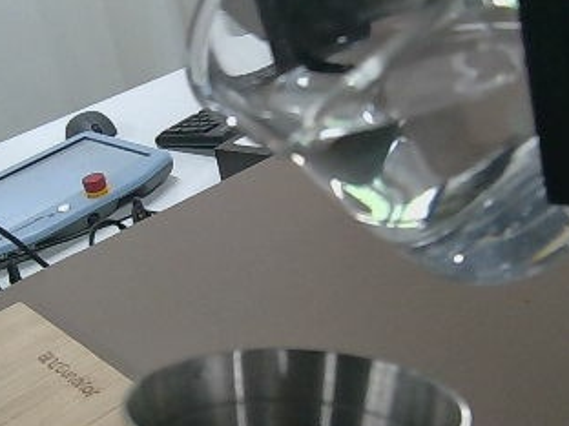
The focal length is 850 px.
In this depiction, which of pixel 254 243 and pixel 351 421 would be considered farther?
pixel 254 243

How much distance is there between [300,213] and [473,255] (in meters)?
0.56

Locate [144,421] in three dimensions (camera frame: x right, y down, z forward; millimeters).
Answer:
(-20, 30, 120)

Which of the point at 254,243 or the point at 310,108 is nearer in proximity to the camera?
the point at 310,108

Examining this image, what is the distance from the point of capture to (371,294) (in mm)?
589

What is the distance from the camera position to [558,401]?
0.46 metres

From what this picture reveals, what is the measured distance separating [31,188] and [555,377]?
78.0 centimetres

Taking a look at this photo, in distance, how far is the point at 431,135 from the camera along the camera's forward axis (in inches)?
5.56

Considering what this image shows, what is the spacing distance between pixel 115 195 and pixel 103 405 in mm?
539

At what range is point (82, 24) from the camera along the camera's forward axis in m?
2.76

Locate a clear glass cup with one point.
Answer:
(393, 79)

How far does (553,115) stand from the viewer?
0.427 ft

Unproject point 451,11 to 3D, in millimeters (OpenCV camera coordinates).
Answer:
(25, -31, 133)

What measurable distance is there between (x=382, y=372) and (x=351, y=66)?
50 millimetres

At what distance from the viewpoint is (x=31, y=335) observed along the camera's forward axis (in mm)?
579

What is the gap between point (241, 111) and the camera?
152 mm

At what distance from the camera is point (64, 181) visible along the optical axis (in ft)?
3.56
